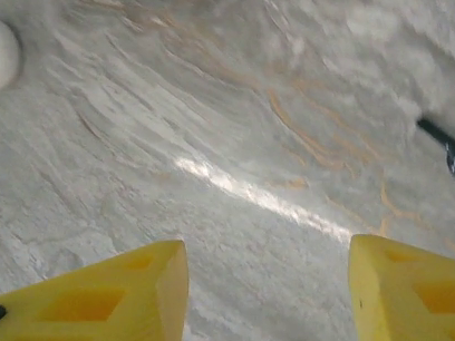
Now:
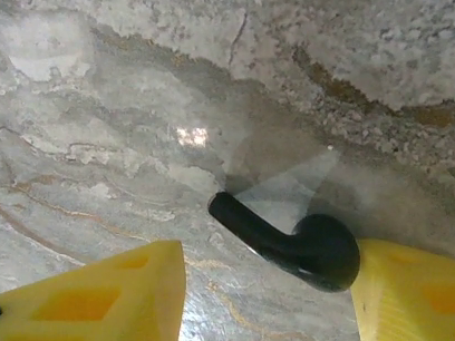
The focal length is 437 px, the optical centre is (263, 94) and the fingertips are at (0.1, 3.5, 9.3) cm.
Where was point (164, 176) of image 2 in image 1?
[393, 102]
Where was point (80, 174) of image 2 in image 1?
[342, 87]
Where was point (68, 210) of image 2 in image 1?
[318, 104]
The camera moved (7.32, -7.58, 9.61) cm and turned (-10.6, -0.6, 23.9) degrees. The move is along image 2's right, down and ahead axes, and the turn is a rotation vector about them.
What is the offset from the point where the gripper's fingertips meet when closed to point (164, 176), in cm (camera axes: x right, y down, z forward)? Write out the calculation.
Match in image 1: (393, 102)
Lens distortion: small
With the camera's turn undone = (393, 102) rotated by (10.6, 0.6, -23.9) degrees = (376, -34)
Shift in x = 376 - 164 = 212 px
Pixels from centre = 376 - 263 = 113 px
Depth = (focal length * move right - pixels from centre * move ahead) / shift = (437 * 7.32 - 113 * 9.61) / 212 = (3198.84 - 1085.93) / 212 = 2112.91 / 212 = 10.0 cm
Right of the camera = (x - centre x) * depth / focal length = (164 - 263) * 10.0 / 437 = -2.3 cm
Down from the camera = (y - centre y) * depth / focal length = (176 - 94) * 10.0 / 437 = 1.9 cm
Offset = (right, down, depth) - fingertips = (-2.3, 1.9, 10.0) - (0.1, 3.5, 9.3) = (-2.4, -1.6, 0.7) cm
Between the fingers? maybe
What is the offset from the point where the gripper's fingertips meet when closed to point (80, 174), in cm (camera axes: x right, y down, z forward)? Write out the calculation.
Match in image 1: (342, 87)
Lens distortion: small
With the camera's turn undone = (342, 87) rotated by (10.6, 0.6, -23.9) degrees = (322, -26)
Shift in x = 322 - 80 = 242 px
Pixels from centre = 322 - 263 = 59 px
Depth = (focal length * move right - pixels from centre * move ahead) / shift = (437 * 7.32 - 59 * 9.61) / 242 = (3198.84 - 566.99) / 242 = 2631.85 / 242 = 10.9 cm
Right of the camera = (x - centre x) * depth / focal length = (80 - 263) * 10.9 / 437 = -4.6 cm
Down from the camera = (y - centre y) * depth / focal length = (174 - 94) * 10.9 / 437 = 2.0 cm
Offset = (right, down, depth) - fingertips = (-4.6, 2.0, 10.9) - (0.1, 3.5, 9.3) = (-4.7, -1.5, 1.6) cm
Between the fingers? no
